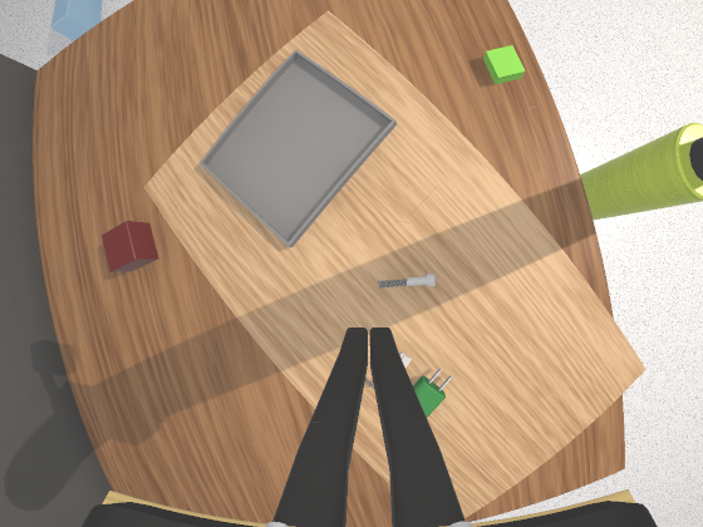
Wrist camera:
- Of the two, the spot at column 696, row 77 and the block @ column 504, row 64, which one is farther back? Answer in a sentence.
- Comparing the block @ column 504, row 64 and the spot at column 696, row 77, the more distant object is the spot at column 696, row 77.
- Of the two, the bolt @ column 409, row 281 and the spot at column 97, row 230, which one is farther back? Answer in a sentence.
- Comparing the spot at column 97, row 230 and the bolt @ column 409, row 281, the more distant object is the spot at column 97, row 230.
- Of the two, the spot at column 529, row 29 and the cube @ column 129, row 246, which one is farther back? Answer in a sentence.
- Comparing the cube @ column 129, row 246 and the spot at column 529, row 29, the more distant object is the spot at column 529, row 29.
- Estimate the real-world distance between the bolt @ column 409, row 281 and the spot at column 471, row 483. Round it. Answer in a sentence.
- Taking depth into account, the bolt @ column 409, row 281 and the spot at column 471, row 483 are 24cm apart.
